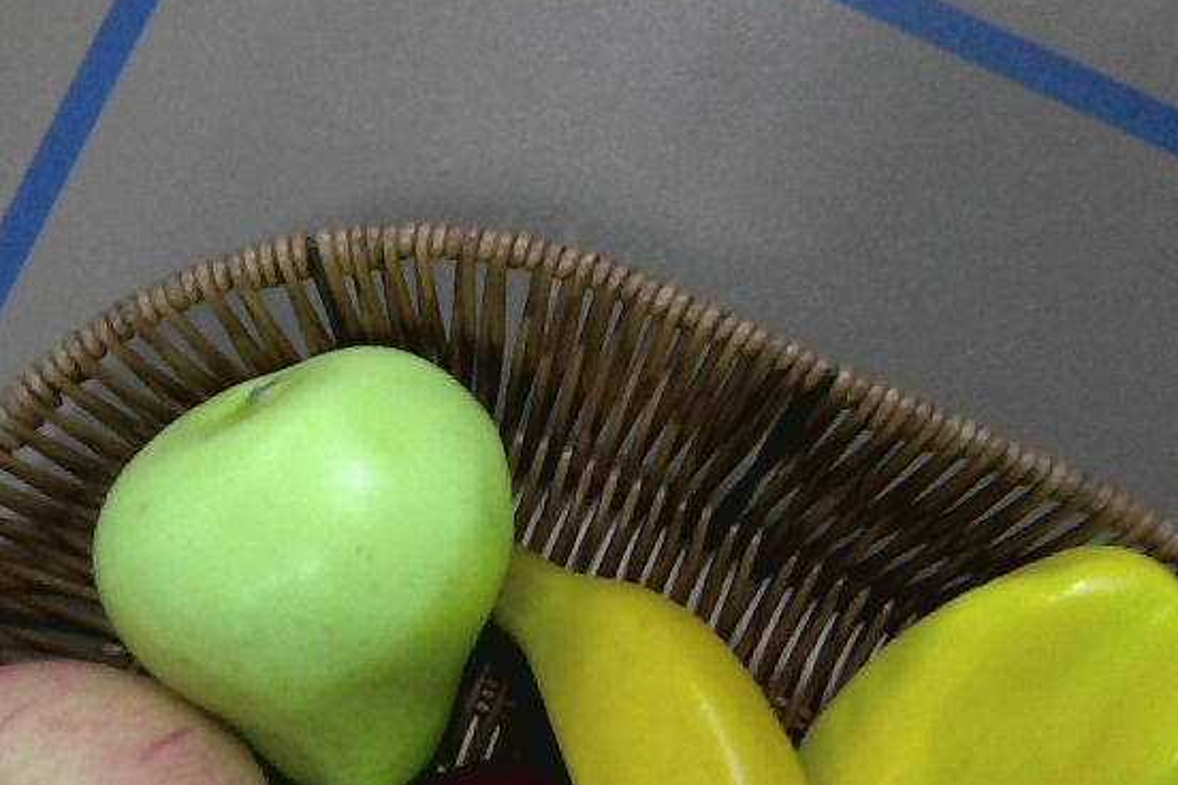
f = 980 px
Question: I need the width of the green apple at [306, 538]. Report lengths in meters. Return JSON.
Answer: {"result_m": 0.068}

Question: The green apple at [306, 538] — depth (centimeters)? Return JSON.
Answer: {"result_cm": 15.8}

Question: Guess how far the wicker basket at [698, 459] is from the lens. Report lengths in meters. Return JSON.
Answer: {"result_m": 0.212}

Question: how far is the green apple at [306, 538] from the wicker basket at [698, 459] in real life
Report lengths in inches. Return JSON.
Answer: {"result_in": 3.6}

